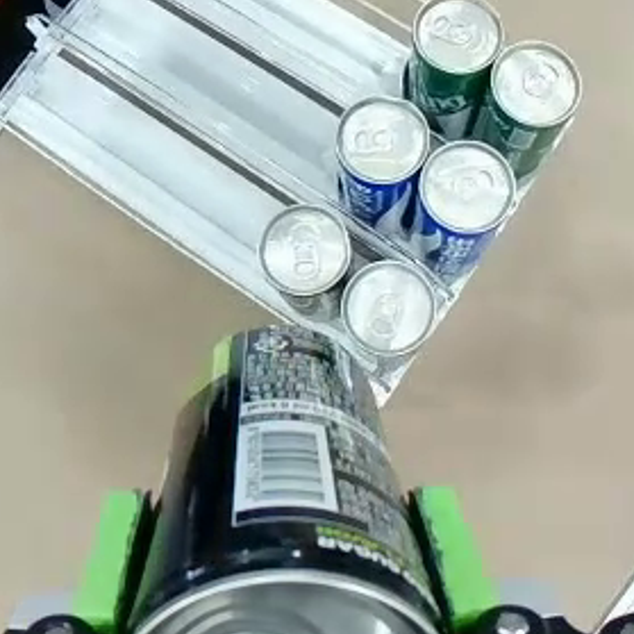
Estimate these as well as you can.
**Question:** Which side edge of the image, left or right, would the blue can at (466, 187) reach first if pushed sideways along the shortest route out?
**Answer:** right

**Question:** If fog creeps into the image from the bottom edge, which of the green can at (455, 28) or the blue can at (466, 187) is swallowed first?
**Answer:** the blue can

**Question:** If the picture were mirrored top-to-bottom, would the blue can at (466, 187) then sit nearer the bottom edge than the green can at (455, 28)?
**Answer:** no

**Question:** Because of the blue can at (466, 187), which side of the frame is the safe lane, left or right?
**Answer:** left

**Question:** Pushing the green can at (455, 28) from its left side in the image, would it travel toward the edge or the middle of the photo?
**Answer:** the edge

